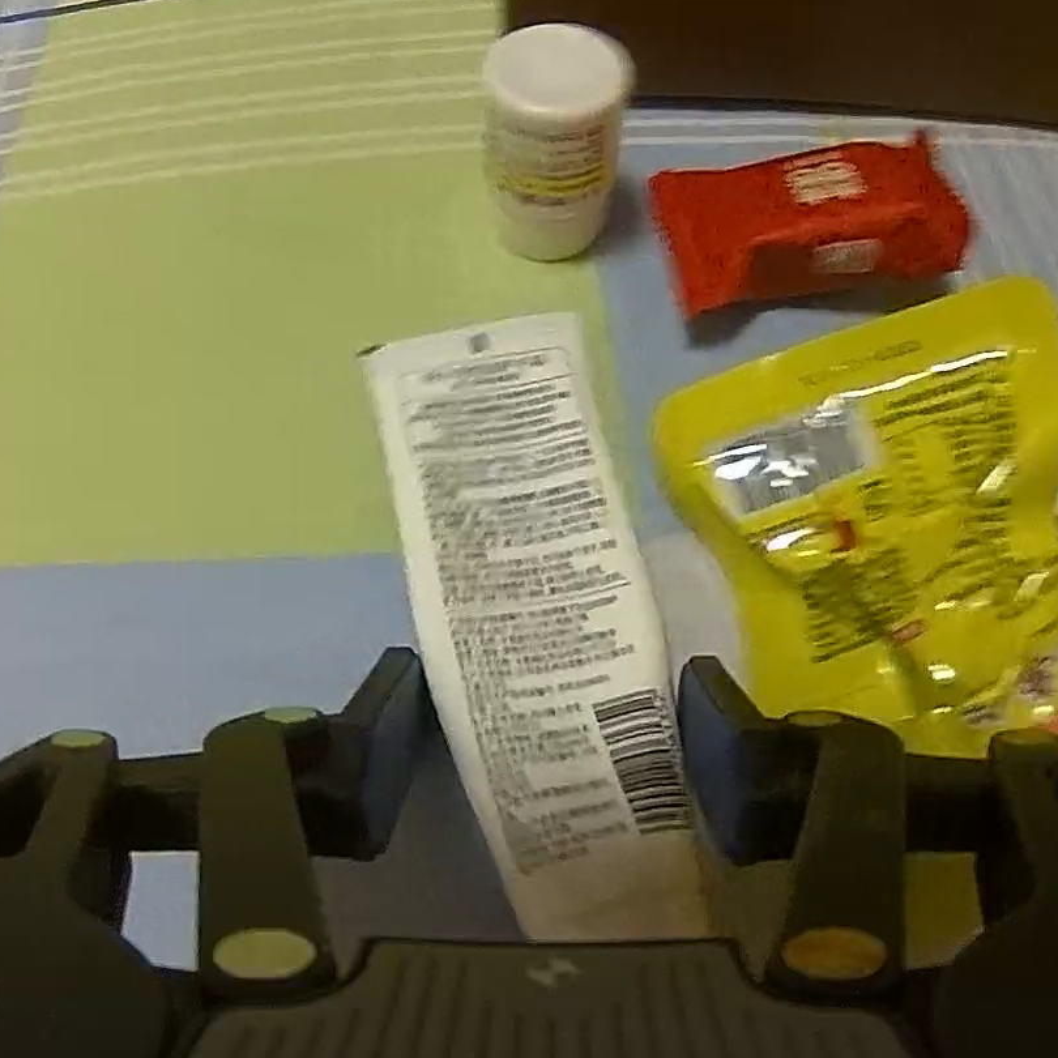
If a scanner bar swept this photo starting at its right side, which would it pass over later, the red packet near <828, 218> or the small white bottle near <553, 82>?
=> The small white bottle.
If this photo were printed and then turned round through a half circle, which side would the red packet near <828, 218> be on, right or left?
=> Left.
